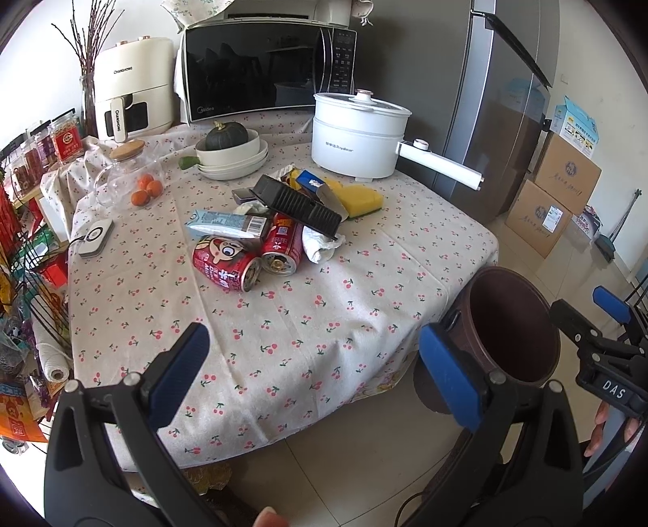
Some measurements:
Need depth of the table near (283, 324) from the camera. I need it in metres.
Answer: approx. 0.283 metres
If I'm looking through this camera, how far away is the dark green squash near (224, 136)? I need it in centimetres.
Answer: approx. 47.3 centimetres
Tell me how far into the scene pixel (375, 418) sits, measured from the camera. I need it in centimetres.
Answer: approx. 46.1 centimetres
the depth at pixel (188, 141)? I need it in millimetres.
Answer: approx. 535 millimetres
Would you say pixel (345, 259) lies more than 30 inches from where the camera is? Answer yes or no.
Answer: no
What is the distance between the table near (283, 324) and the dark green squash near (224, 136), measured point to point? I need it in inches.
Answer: approx. 16.4 inches
